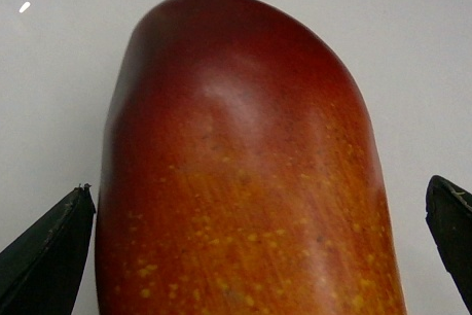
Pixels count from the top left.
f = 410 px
| Up or down in image to aim the jaws at the dark red mango at [241, 181] | Up |
| side offset from the jaws to the dark red mango at [241, 181] | 0.2 inches left |
| the scale at [5, 98] distance (gripper tips) | 5.0 inches |
